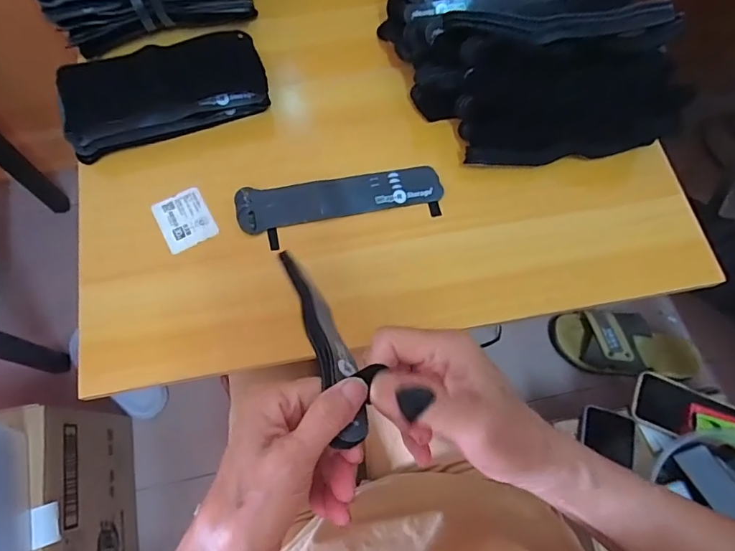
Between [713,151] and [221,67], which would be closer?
[221,67]

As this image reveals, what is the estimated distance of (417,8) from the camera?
49.1cm

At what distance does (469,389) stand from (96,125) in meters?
0.443

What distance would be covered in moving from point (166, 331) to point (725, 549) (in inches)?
16.31

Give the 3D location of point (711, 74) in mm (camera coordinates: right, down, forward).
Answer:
(707, -417, 1040)

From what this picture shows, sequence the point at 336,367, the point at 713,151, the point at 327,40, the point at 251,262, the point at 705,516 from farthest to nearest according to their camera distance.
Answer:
the point at 713,151, the point at 327,40, the point at 251,262, the point at 705,516, the point at 336,367

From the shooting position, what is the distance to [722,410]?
752mm

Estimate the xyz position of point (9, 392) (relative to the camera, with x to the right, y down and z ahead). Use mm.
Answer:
(-752, 245, 939)

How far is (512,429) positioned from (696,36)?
1149 millimetres

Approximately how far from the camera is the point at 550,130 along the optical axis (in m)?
0.499

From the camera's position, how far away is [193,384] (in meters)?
0.897

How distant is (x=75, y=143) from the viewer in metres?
0.450

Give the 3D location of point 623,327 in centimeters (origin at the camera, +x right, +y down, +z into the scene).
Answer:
(46.8, 9.6, 91.3)

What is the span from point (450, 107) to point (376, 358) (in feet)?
1.075

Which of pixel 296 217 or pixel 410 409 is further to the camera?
pixel 296 217

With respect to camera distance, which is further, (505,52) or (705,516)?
(505,52)

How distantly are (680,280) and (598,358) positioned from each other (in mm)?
447

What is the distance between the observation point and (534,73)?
1.536 ft

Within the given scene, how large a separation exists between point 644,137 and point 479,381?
15.60 inches

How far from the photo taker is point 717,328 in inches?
37.58

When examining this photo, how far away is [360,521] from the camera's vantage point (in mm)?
376

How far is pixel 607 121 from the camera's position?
497 mm

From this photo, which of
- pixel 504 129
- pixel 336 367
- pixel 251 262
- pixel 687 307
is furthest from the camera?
pixel 687 307
